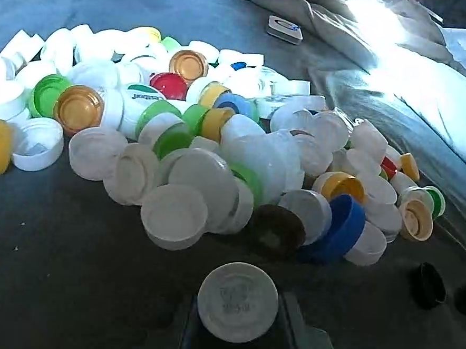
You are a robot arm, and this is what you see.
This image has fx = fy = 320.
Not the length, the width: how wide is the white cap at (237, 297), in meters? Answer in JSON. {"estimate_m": 0.029}
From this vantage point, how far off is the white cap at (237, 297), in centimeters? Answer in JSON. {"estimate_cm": 11.4}
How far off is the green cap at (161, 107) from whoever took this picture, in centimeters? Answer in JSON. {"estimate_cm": 17.7}
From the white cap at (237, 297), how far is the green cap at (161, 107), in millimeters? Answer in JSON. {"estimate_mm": 121}
